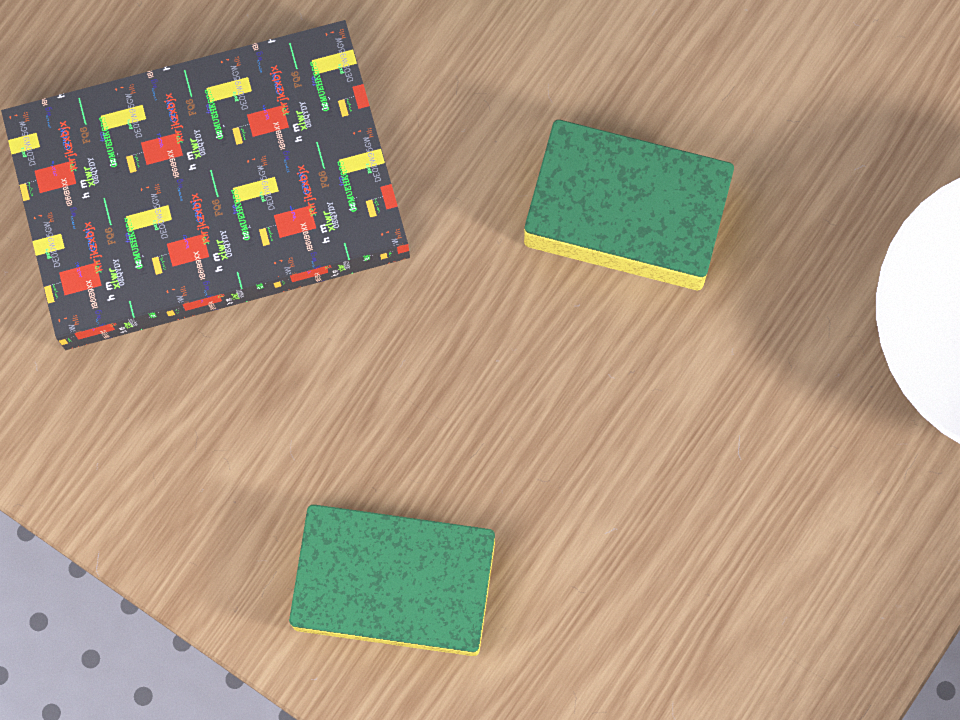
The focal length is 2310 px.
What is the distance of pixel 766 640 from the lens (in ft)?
4.394

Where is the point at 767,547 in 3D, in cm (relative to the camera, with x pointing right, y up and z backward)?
(16.8, -11.0, -135.2)

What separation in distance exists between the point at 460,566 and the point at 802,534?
203 mm

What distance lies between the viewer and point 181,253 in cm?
136.5

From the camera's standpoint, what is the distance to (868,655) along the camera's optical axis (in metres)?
1.337

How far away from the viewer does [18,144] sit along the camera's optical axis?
138.2 centimetres

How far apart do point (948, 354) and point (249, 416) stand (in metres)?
0.416

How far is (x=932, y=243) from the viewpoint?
53.80 inches

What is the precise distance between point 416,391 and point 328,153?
0.496 feet

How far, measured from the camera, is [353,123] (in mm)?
1383

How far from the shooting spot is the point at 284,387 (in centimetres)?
137.7

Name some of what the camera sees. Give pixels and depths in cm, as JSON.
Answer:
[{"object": "book", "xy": [204, 185], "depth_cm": 137.5}]

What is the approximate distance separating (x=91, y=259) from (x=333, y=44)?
19.5 cm

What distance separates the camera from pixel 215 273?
136.2 centimetres

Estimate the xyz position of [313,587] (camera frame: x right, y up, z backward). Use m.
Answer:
(-0.095, -0.130, -1.322)
